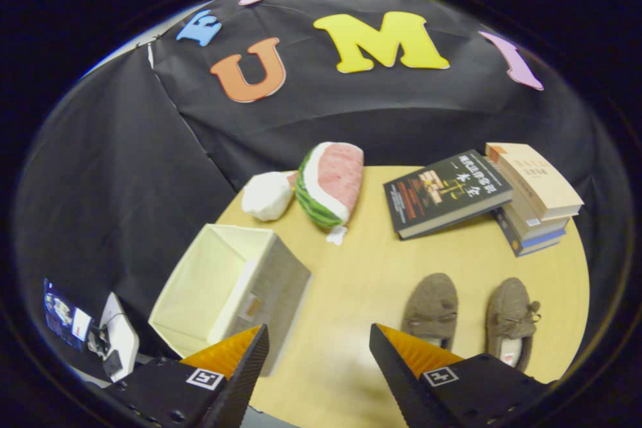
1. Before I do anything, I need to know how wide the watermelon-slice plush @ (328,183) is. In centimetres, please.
14.8 cm
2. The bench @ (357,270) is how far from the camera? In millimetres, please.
404 mm
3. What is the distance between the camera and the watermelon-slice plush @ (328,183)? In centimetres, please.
43.3 cm
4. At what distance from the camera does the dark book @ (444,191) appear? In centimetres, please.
36.3 cm
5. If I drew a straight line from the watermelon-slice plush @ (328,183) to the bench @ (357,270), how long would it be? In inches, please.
8.5 in
